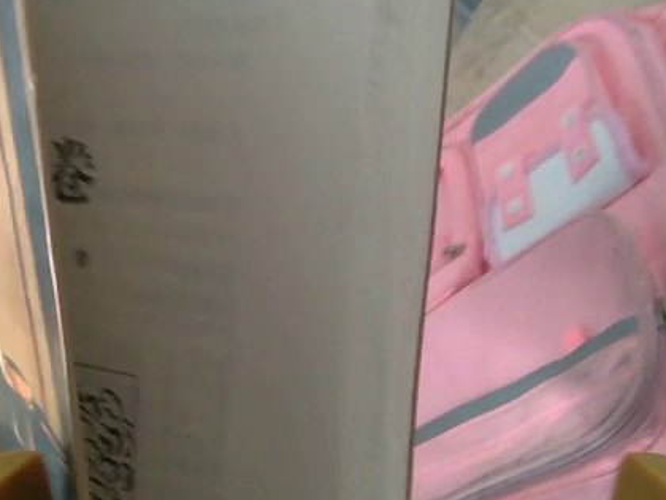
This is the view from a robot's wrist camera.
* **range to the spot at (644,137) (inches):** 14.0
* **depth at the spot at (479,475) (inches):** 13.9
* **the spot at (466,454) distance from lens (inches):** 14.2
